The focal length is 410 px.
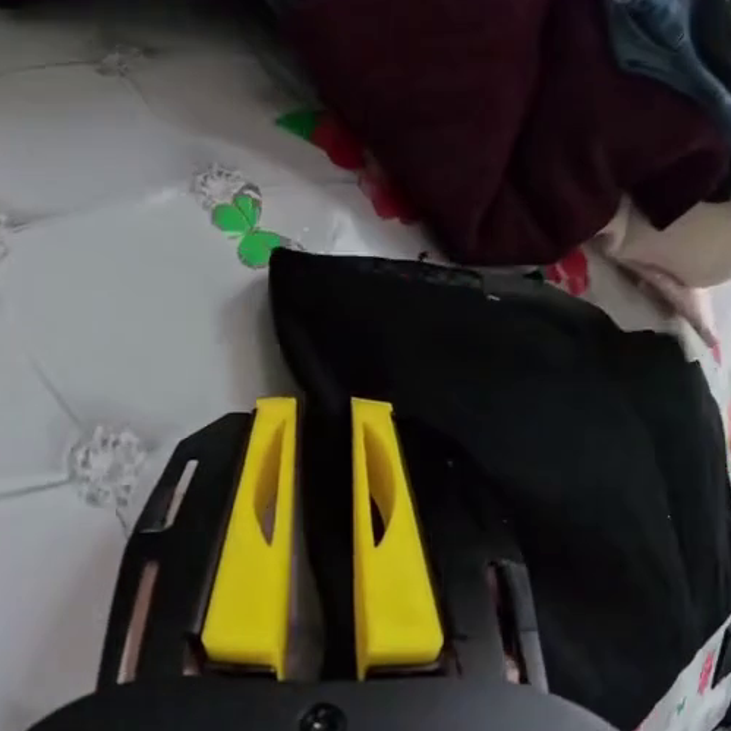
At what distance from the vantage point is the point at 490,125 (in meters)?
0.232

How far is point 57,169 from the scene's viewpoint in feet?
0.521

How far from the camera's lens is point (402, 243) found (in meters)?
0.252

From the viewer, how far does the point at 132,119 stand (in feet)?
0.605

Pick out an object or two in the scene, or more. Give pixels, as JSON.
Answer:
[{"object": "black jacket", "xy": [532, 479]}]

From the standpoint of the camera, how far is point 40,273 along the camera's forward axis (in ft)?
0.481

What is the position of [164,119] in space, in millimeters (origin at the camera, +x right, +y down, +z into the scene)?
(-110, -142, 194)

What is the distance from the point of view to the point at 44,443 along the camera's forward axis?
0.133 metres

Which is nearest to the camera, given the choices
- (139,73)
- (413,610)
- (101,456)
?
(413,610)

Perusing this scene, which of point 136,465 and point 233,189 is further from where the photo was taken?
point 233,189

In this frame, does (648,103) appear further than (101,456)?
Yes

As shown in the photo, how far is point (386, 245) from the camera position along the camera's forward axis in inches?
9.64

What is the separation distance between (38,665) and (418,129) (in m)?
0.341

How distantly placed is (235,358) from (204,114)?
0.151 meters

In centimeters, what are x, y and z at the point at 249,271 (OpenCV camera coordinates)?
(-5.7, -4.7, 19.7)

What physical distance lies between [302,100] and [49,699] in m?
0.361

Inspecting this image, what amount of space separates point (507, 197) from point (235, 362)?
0.694 feet

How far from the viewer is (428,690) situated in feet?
0.152
